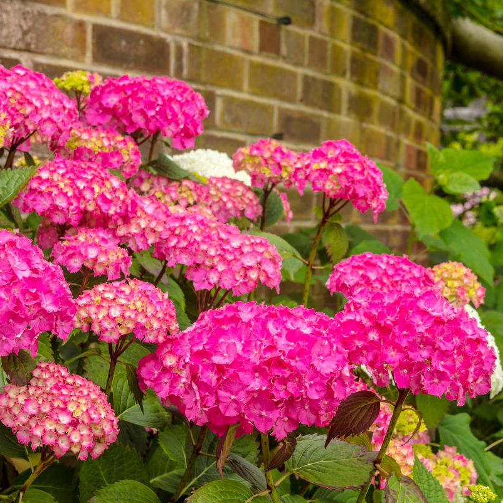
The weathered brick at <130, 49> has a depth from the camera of 2.80 m.
